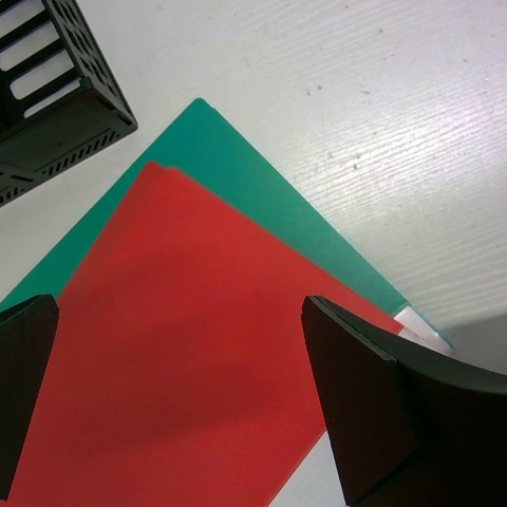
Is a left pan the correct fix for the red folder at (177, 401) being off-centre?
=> yes
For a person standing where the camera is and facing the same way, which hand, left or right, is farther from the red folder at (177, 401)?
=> right
